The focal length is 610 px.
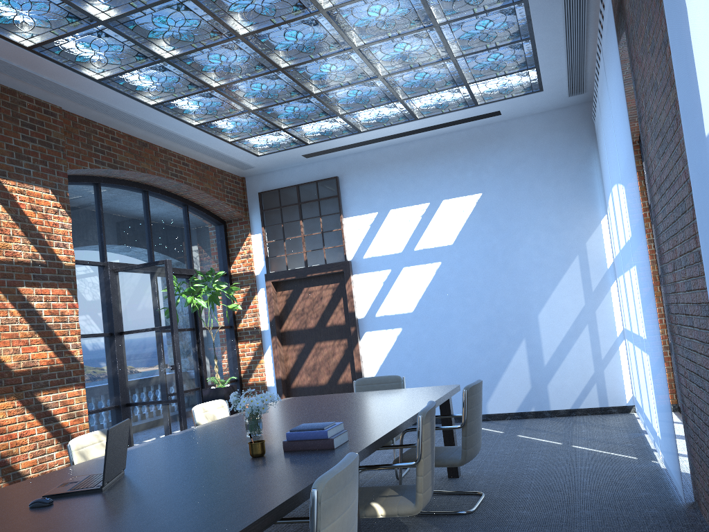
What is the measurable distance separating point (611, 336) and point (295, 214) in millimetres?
4736

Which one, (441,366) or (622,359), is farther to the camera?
(441,366)

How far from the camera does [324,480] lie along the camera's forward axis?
2.12 meters

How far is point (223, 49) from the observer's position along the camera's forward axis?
5439mm

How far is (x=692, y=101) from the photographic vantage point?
88.3 inches

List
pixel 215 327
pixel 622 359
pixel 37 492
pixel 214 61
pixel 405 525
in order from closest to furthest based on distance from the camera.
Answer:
1. pixel 37 492
2. pixel 405 525
3. pixel 214 61
4. pixel 622 359
5. pixel 215 327

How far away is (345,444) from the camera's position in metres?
3.31

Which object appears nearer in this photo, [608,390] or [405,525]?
[405,525]

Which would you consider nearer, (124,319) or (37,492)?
(37,492)

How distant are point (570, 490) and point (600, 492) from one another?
0.23 m

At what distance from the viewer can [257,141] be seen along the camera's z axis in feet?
26.4

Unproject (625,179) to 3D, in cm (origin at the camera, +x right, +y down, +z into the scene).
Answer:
(220, -90, 497)

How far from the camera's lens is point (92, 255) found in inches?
277

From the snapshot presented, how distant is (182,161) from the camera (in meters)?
8.16

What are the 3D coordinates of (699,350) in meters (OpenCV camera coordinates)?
(1.81, 0.31, 3.21)

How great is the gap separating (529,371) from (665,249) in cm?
441

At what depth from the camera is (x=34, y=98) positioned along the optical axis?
19.5 ft

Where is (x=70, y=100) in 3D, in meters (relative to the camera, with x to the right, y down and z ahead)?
(-2.80, -1.88, 6.05)

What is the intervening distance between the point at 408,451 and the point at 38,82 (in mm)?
4652

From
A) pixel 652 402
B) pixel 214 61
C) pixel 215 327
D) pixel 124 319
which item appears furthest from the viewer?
pixel 215 327

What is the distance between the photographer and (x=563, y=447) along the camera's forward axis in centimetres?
623

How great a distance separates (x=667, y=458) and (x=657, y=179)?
88.8 inches

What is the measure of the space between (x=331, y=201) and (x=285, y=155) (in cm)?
95
